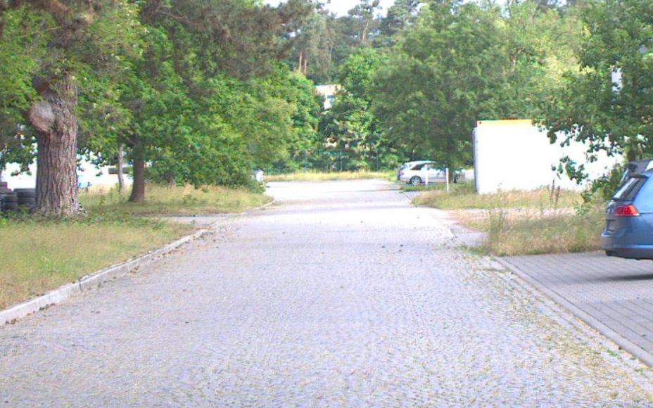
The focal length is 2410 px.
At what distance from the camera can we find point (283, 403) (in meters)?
15.1

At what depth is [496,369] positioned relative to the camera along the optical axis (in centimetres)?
1774

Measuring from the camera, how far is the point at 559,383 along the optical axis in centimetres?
1662

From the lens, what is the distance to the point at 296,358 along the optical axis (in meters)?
18.7

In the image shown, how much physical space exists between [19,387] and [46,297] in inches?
429

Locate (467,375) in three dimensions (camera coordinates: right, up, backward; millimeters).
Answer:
(1004, -1208, -17130)

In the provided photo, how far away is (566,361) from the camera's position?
18633mm

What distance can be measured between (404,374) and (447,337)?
3750 mm

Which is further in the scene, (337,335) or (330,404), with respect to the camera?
(337,335)

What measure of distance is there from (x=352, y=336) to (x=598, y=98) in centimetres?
2183

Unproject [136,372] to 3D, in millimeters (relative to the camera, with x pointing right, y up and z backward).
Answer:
(-1408, -1238, -17838)

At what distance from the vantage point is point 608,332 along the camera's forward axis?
22.6m

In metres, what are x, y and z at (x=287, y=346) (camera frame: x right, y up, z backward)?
(-0.32, -1.17, -19.92)

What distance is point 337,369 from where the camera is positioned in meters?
17.7

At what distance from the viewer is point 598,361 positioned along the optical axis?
1863cm

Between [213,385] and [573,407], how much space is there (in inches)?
105

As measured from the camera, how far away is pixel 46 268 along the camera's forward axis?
102ft

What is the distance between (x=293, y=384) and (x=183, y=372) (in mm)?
1582

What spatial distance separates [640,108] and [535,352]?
78.1 feet
